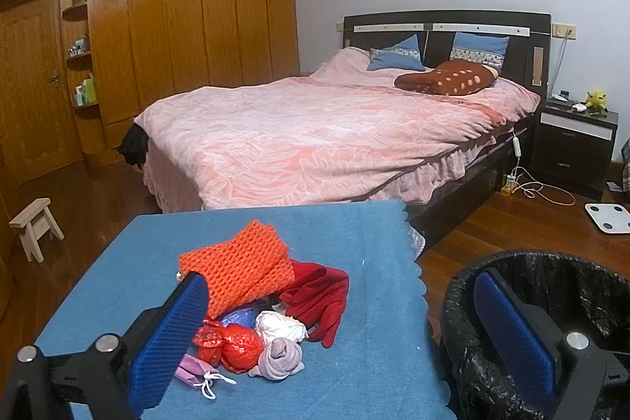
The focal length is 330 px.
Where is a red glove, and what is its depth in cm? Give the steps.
Position in the image: (320, 300)
Edges: (281, 291), (344, 312)
Apparent size = sqrt((344 - 281)**2 + (312 - 291)**2) = 66 px
True size ~ 7.8 cm
Distance from the camera = focal length * true size / apparent size = 330 * 7.8 / 66 = 39.0 cm
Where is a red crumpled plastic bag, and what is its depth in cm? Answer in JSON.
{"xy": [233, 341], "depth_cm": 31.6}
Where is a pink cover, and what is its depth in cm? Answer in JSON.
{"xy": [330, 138], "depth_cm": 101.1}
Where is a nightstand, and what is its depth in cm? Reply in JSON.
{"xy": [575, 143], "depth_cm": 149.9}
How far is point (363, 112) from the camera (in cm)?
129.2
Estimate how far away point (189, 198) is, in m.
0.979
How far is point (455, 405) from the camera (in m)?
0.272
